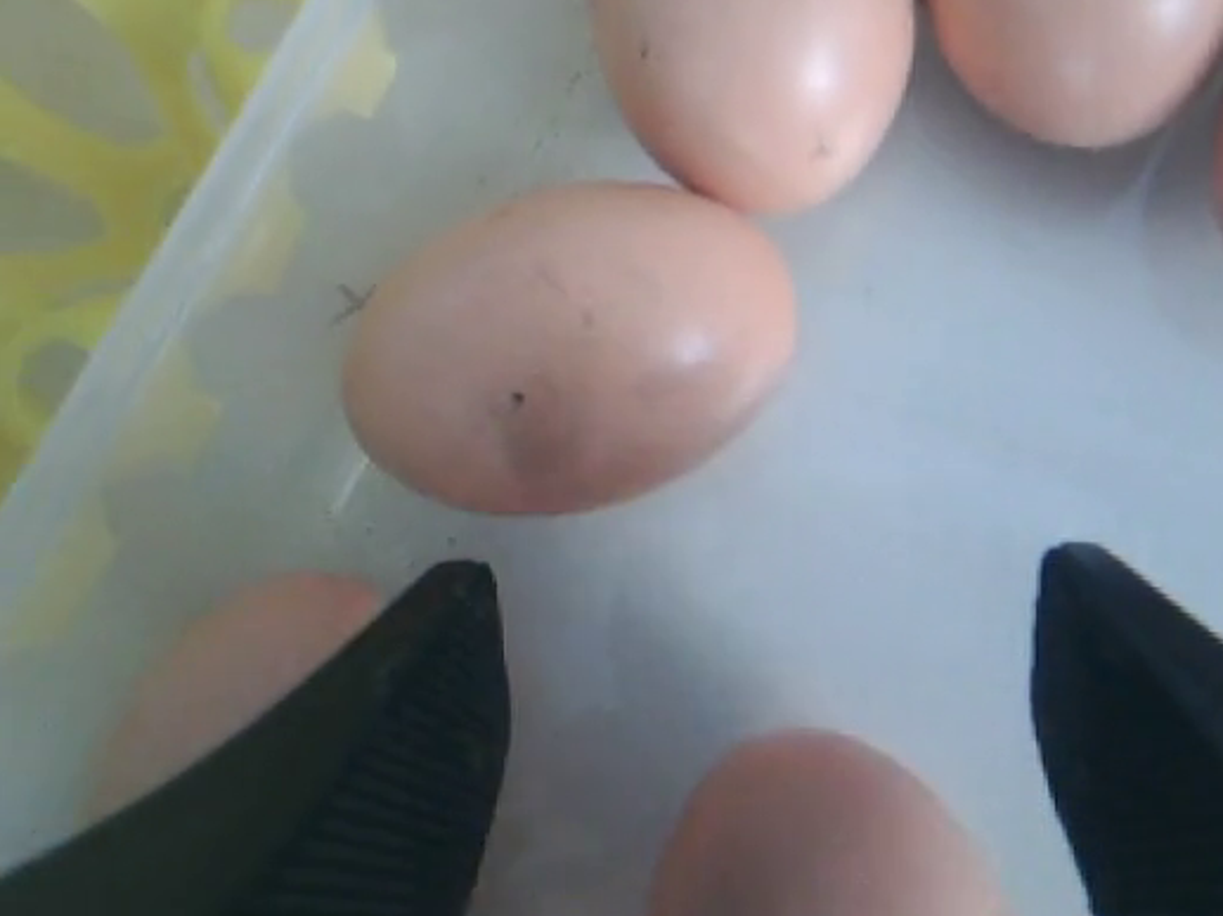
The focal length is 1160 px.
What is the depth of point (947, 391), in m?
0.17
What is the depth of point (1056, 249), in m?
0.17
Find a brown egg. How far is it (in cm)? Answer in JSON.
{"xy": [583, 337], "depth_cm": 13.4}
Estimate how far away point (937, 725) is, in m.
0.16
